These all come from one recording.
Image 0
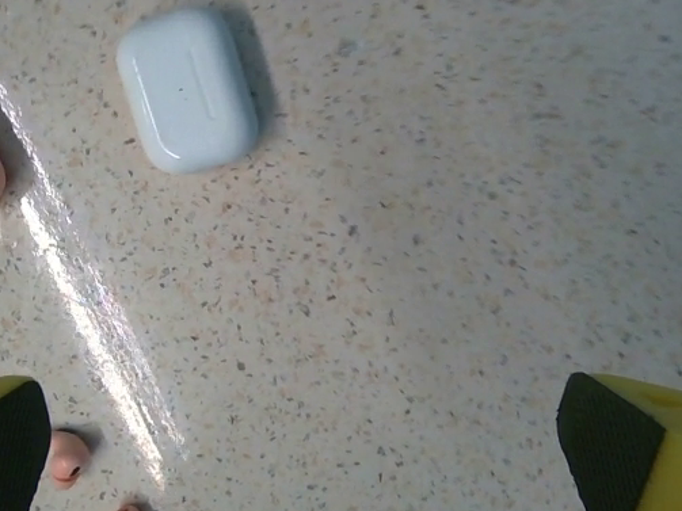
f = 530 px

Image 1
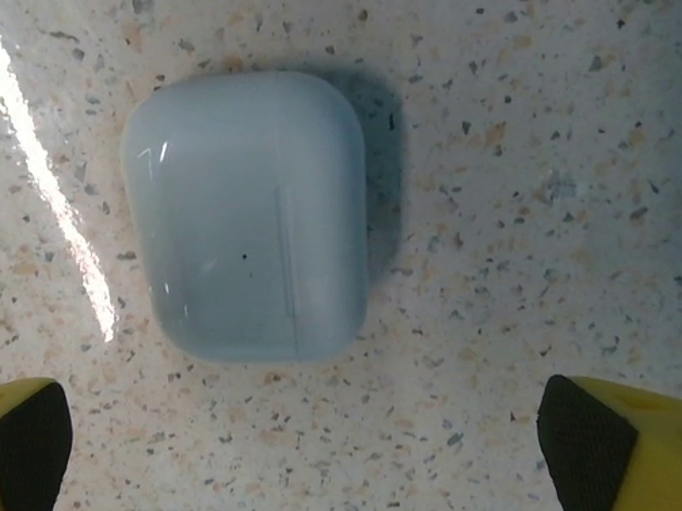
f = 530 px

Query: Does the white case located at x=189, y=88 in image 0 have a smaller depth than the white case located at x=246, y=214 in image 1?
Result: No.
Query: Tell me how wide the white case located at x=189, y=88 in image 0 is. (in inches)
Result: 1.7 in.
